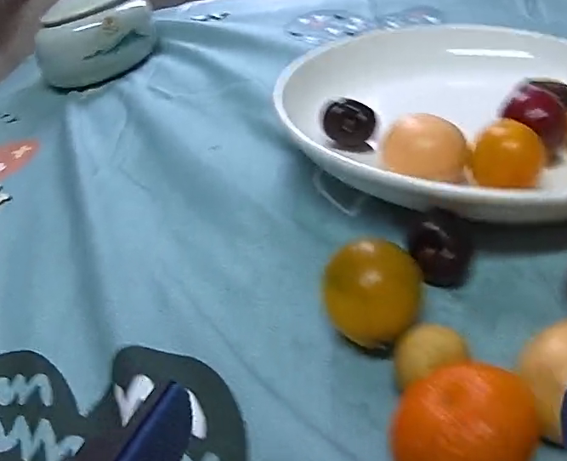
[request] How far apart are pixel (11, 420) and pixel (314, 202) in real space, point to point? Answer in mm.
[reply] Roughly 184 mm in a straight line.
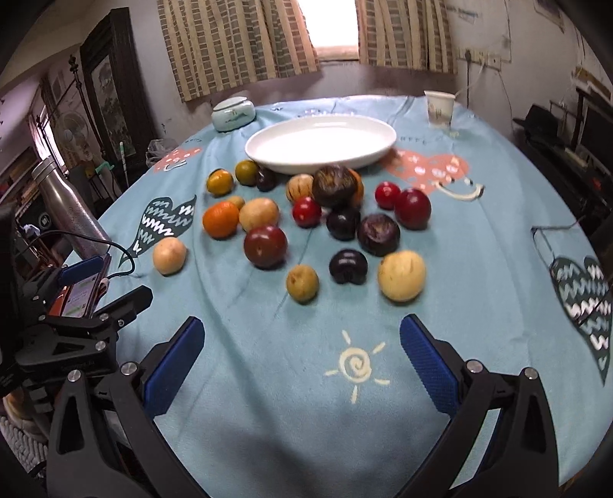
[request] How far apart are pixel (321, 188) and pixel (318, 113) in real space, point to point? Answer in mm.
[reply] Roughly 472 mm in a straight line.
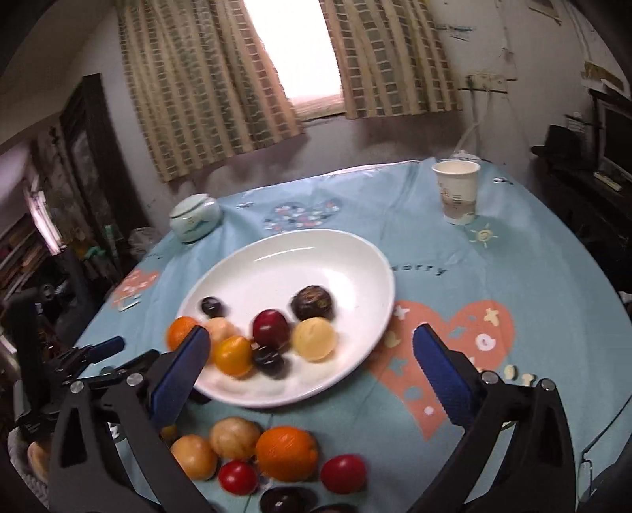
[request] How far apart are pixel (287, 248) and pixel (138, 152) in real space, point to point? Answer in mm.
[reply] Roughly 1511 mm in a straight line.
